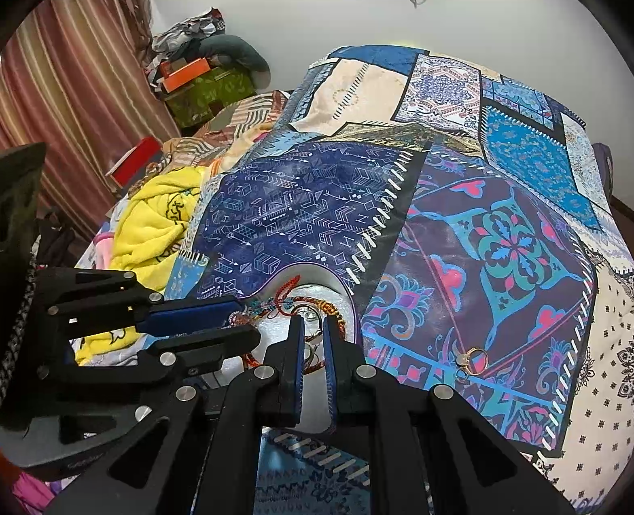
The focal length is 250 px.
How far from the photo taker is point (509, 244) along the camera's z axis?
148mm

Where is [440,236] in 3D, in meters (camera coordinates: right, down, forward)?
(0.090, -0.016, 0.167)

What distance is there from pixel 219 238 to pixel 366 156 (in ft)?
0.528

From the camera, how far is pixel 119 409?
56 millimetres

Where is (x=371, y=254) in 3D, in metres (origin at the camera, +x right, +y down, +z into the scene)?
(0.040, -0.002, 0.179)

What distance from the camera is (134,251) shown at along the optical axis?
35.5 centimetres

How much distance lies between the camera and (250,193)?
241mm

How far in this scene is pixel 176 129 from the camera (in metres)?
1.367

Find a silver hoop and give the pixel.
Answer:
(313, 314)

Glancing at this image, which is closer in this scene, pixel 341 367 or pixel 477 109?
pixel 341 367

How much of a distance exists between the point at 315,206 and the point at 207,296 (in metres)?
0.117

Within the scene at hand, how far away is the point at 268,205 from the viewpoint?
0.217 metres

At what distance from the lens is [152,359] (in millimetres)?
81

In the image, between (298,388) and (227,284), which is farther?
(227,284)

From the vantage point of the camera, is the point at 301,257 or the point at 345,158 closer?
the point at 301,257

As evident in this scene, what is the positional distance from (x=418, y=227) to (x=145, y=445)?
19.7 cm

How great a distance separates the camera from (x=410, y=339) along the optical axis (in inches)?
5.83

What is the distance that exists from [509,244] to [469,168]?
0.287 ft
